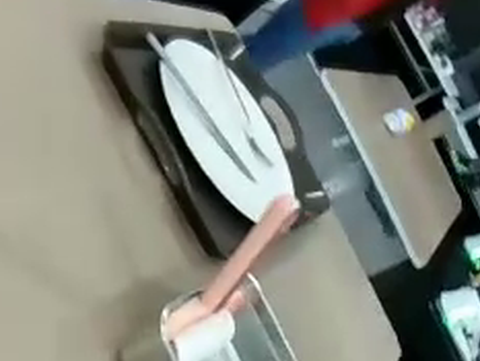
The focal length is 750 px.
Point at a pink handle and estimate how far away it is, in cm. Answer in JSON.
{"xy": [281, 211], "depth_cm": 55.1}
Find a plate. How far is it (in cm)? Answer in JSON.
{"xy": [204, 71], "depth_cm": 89.2}
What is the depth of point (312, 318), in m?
0.89
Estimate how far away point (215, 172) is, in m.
0.79
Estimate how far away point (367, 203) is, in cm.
195.5
